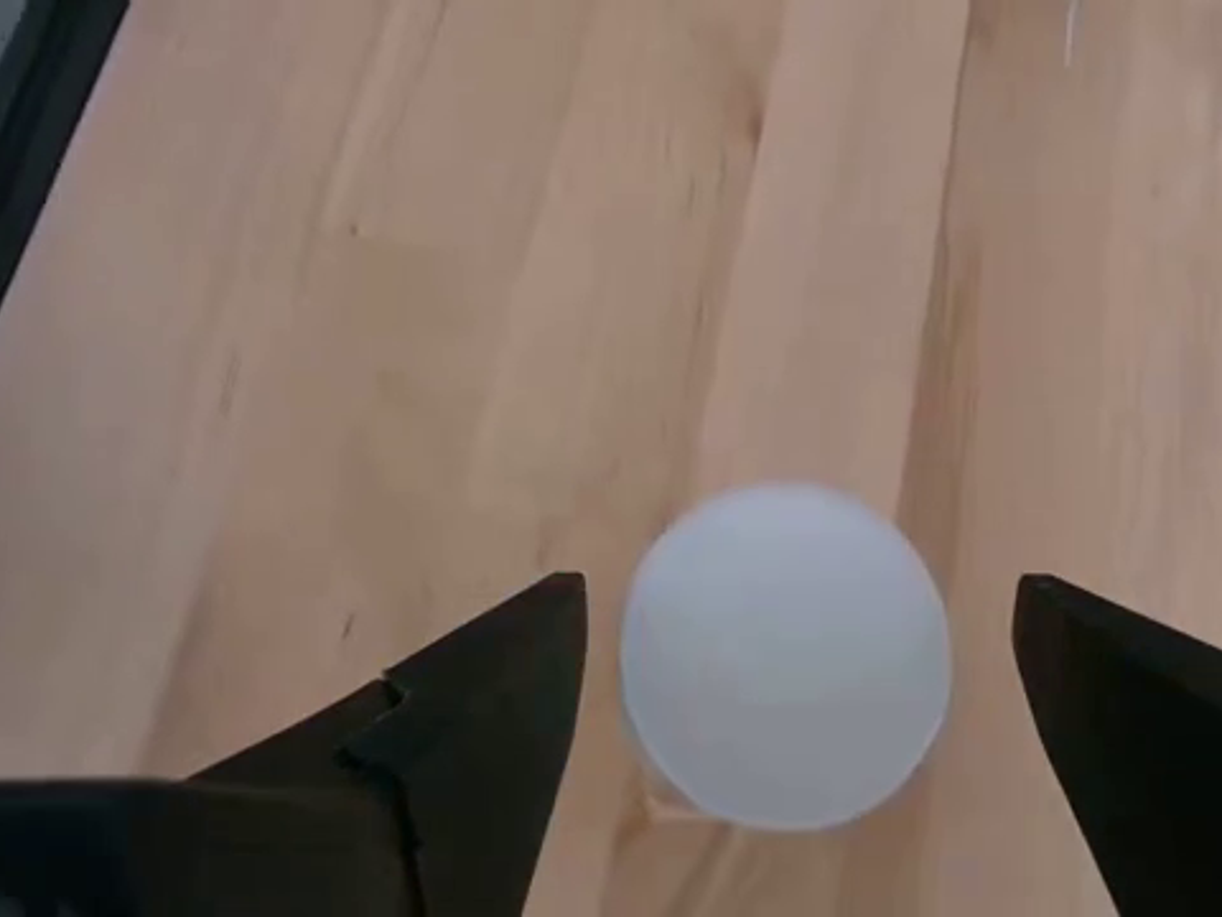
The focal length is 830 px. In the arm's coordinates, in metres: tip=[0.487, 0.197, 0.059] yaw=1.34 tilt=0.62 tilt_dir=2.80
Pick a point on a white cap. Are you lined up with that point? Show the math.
White cap: at (785, 661)
Spot straight below the gripper: (816, 606)
Offset right in the picture ≈ -0.004 m
Offset up in the picture ≈ -0.007 m
Picture right, in the arm's axes = (cos(yaw), sin(yaw)) = (cos(1.34), sin(1.34)) = (0.229, 0.973)
Picture up, in the arm's axes = (-sin(yaw), cos(yaw)) = (-0.973, 0.229)
Move = offset right × picture right + offset up × picture up = -0.004 × (0.229, 0.973) + (-0.007) × (-0.973, 0.229) = (0.006, -0.005) m
Goal = tip + move = (0.487, 0.197) + (0.006, -0.005) = (0.493, 0.192) m
Distance to move = √(0.006² + (-0.005)²) = 0.008 m
Lined up (within 0.02 m)? 0.008 < 0.02, so yes
